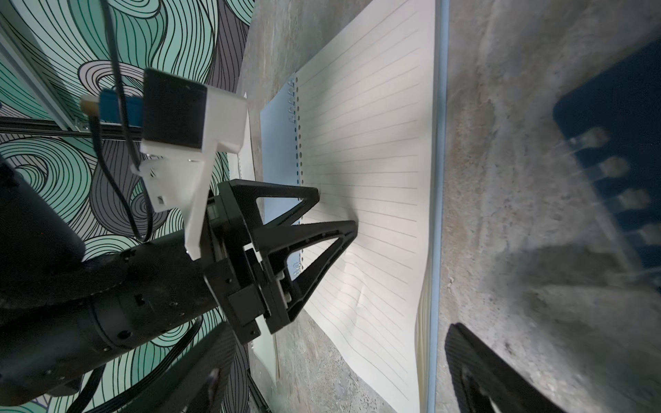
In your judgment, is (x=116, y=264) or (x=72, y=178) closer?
(x=116, y=264)

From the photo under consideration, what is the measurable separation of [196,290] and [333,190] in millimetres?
126

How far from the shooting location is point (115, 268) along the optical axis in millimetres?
140

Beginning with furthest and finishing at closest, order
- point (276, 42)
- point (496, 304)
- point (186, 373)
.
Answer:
point (276, 42)
point (496, 304)
point (186, 373)

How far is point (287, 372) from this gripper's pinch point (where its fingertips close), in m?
0.326

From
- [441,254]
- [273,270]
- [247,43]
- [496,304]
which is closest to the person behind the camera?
[496,304]

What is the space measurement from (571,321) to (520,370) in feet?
0.100

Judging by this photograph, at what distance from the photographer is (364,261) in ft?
0.590

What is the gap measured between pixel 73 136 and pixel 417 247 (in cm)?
90.3

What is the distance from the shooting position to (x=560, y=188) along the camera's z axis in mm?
84

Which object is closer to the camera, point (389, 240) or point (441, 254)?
point (441, 254)

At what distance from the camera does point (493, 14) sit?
0.325ft

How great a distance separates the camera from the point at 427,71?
12.6 cm

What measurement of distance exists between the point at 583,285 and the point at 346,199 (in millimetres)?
140

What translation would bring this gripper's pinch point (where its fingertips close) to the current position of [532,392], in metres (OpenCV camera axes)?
(0.052, -0.004, -0.033)

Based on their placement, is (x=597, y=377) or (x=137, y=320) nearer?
(x=597, y=377)

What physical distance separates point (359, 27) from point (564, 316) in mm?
192

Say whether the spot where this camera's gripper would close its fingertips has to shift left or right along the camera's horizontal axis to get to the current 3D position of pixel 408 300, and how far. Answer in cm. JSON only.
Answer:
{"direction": "right", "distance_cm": 4.7}

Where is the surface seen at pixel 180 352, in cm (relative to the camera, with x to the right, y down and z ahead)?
(-41.4, 37.2, 62.3)

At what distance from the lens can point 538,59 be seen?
0.288ft

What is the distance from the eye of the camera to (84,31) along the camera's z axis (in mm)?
440

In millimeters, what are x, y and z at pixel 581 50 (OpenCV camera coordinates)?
(84, -49, 78)

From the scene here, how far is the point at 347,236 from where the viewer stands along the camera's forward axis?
7.21 inches

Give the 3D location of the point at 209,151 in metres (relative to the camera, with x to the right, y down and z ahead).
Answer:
(-0.062, -0.025, 0.116)

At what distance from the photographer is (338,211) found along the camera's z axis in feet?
0.679

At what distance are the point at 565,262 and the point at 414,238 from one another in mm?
66

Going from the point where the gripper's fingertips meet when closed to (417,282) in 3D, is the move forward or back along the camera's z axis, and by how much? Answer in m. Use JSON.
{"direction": "forward", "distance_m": 0.045}
